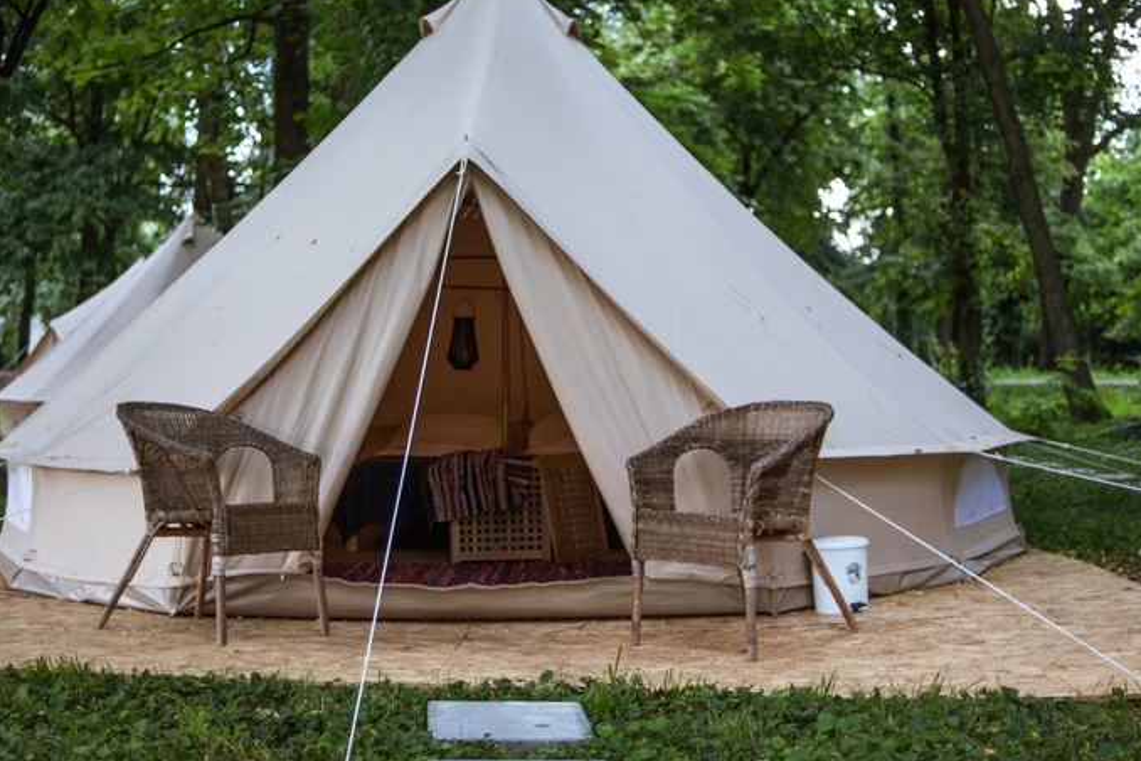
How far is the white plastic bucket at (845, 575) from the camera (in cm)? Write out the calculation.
Edges: (836, 535), (836, 615)
Real size ≈ 29.5 cm
Size in pixels = 615 - 535 = 80 px
Focal length ≈ 1500 px
Distance = focal length * real size / size in pixels = 1500 * 29.5 / 80 = 553.1 cm
